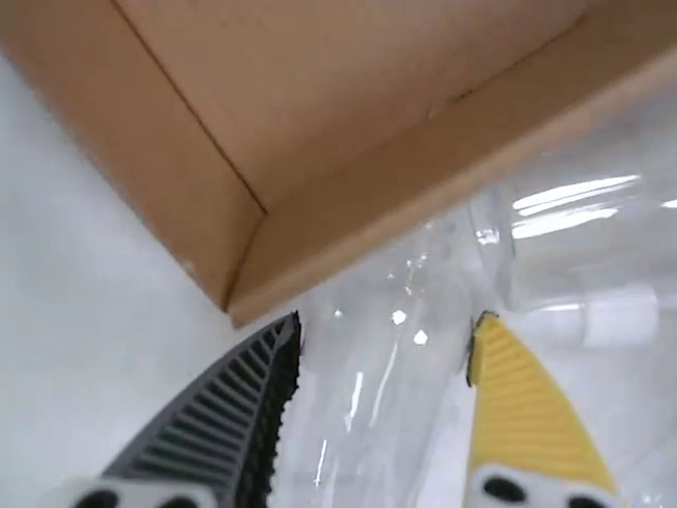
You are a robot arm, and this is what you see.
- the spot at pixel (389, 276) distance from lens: 138mm.
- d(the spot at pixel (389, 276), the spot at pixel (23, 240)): 116mm.
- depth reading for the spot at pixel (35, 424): 177mm.
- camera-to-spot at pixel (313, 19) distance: 127mm.
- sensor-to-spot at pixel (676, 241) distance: 136mm.
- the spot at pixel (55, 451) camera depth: 181mm.
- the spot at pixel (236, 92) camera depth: 134mm.
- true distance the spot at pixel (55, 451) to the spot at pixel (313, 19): 178mm.
